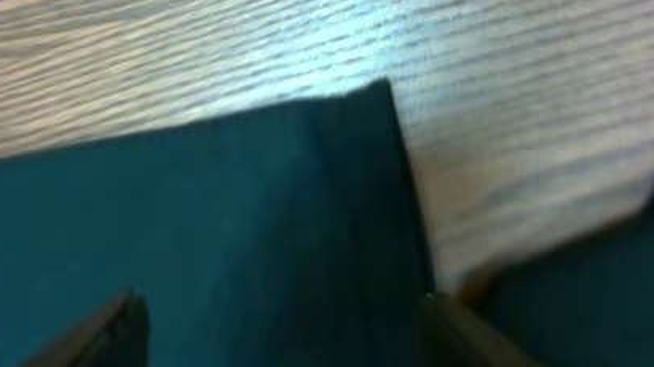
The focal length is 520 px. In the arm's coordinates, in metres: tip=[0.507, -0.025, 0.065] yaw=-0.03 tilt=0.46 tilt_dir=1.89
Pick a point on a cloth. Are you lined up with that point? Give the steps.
Cloth: at (240, 216)
Going straight down, the gripper lands at: (315, 242)
Gap right in the picture ≈ -0.024 m
Gap up in the picture ≈ 0.007 m
Picture right, in the arm's axes = (cos(yaw), sin(yaw)) = (cos(-0.03), sin(-0.03)) = (1.000, -0.030)
Picture up, in the arm's axes = (-sin(yaw), cos(yaw)) = (0.030, 1.000)
Move = gap right × picture right + gap up × picture up = -0.024 × (1.000, -0.030) + 0.007 × (0.030, 1.000) = (-0.024, 0.008) m
New position = tip + move = (0.507, -0.025) + (-0.024, 0.008) = (0.483, -0.017) m
Length of the move = √((-0.024)² + 0.008²) = 0.025 m
Lined up (within 0.02 m)? 0.025 ≥ 0.02, so no
